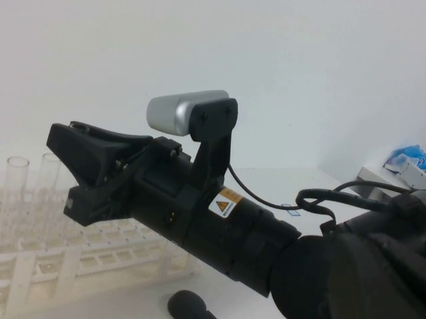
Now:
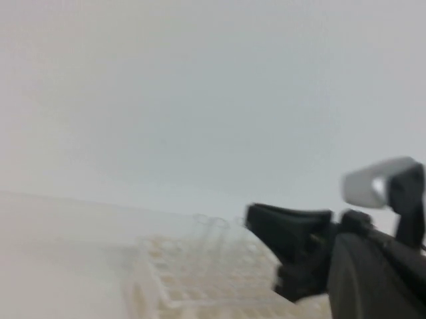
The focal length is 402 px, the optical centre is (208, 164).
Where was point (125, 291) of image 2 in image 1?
out of view
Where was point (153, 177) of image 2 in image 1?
out of view
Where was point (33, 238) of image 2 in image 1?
out of view
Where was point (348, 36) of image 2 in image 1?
out of view
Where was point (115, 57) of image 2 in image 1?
out of view
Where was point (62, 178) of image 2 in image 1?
out of view
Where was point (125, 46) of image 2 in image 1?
out of view
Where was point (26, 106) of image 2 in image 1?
out of view
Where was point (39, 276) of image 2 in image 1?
out of view
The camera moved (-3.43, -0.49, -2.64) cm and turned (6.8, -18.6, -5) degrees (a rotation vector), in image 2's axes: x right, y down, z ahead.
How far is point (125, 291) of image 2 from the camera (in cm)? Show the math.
Same point in image 1: out of view, so can't triangulate
Estimated depth ≈ 47.5 cm
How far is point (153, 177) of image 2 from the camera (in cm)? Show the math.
Same point in image 1: out of view, so can't triangulate
Estimated depth ≈ 63.7 cm
